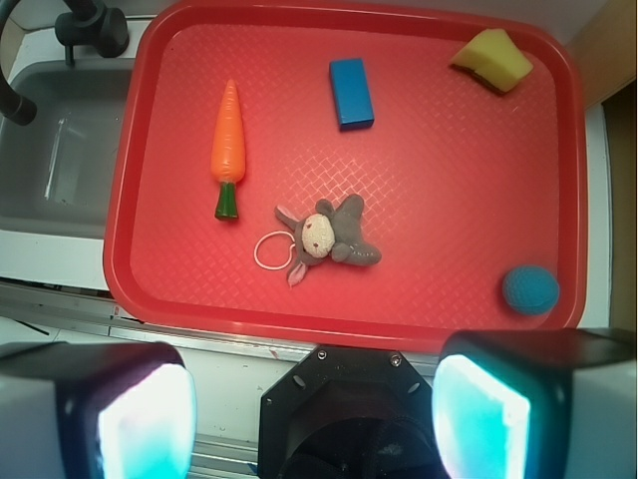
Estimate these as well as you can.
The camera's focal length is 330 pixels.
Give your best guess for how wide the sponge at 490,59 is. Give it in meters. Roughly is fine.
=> 0.06 m
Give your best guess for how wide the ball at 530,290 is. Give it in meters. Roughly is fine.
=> 0.04 m
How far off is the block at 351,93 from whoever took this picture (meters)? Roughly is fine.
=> 0.28 m
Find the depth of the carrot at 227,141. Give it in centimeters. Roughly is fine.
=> 27 cm
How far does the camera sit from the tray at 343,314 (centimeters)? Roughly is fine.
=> 28 cm
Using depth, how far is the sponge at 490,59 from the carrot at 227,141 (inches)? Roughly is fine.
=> 9 in
